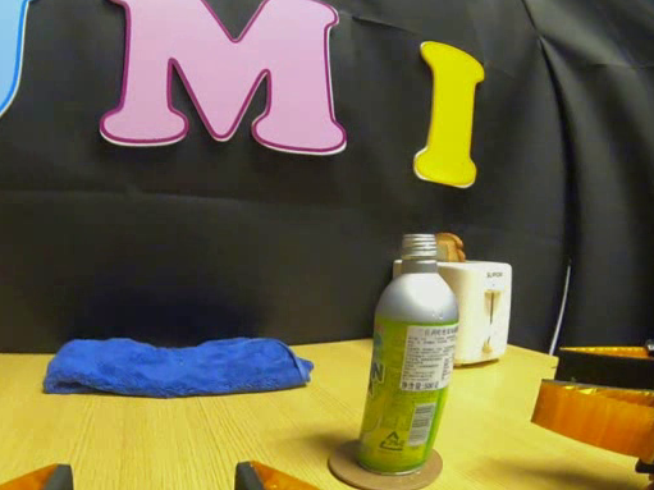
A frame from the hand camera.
<question>Does the camera see pixel (324, 83) from a shorter distance than the round coaster seen at (389, 484)?</question>
<answer>no</answer>
<question>Estimate the camera's range to pixel (456, 384). Roughly is fine.</question>
<answer>549 mm</answer>
<question>How far off is pixel (118, 330) from the round coaster seen at (389, 484)? Roughly is fine.</question>
<answer>493 mm</answer>
<question>Give the depth of pixel (187, 293) relative to the camera. Roughly is fine.</question>
<answer>611 mm</answer>
<question>What depth does the camera see pixel (58, 32) at? Roughly is fine.</question>
<answer>468 mm</answer>
<question>In this picture, how far from the camera is pixel (118, 330)? Roughly is fine.</question>
<answer>570 mm</answer>
